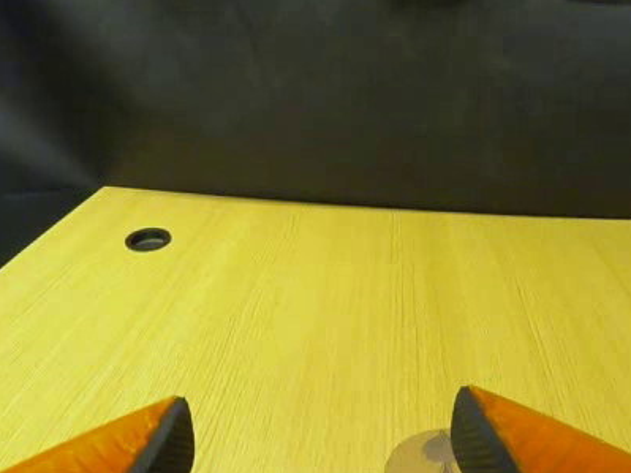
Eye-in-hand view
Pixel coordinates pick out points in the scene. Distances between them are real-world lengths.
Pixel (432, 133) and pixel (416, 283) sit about 21.9 cm from each other.
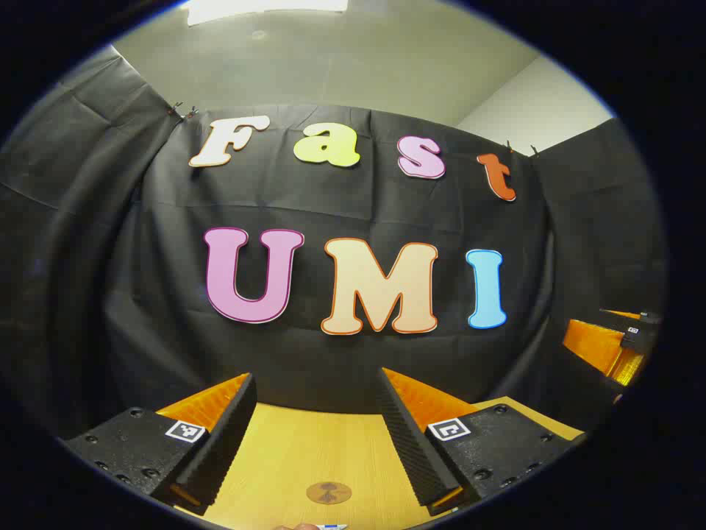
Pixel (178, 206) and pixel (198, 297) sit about 36.8 cm from each other.
